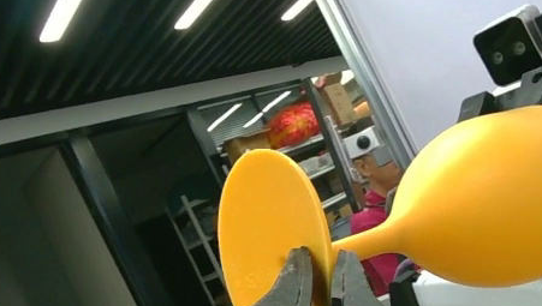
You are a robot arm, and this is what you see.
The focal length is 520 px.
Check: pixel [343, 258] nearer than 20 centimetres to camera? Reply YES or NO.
YES
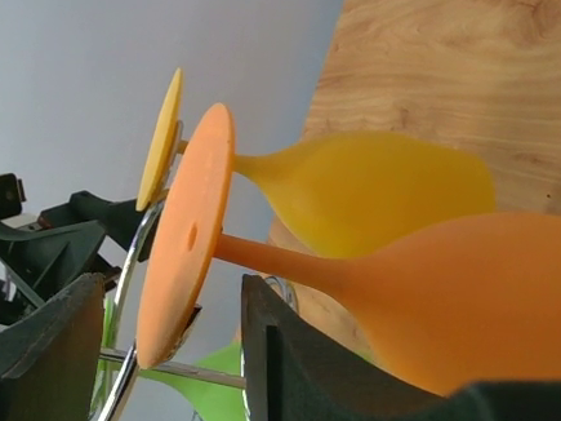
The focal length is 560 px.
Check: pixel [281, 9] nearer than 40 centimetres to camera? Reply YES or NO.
NO
